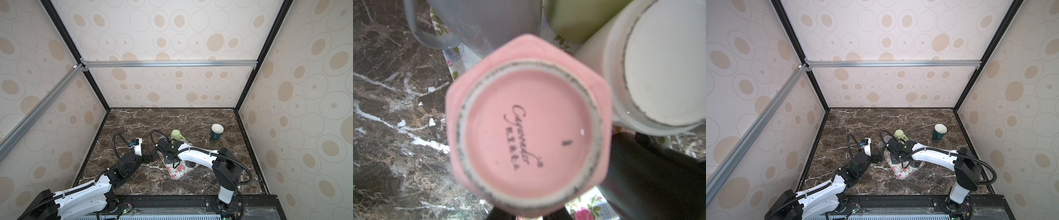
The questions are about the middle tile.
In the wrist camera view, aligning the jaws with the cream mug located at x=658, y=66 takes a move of 7 cm to the right and 8 cm up.
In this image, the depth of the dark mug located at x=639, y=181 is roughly 10 cm.
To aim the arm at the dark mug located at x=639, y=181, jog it 9 cm to the right and 1 cm down.
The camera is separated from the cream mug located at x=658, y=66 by 7 cm.
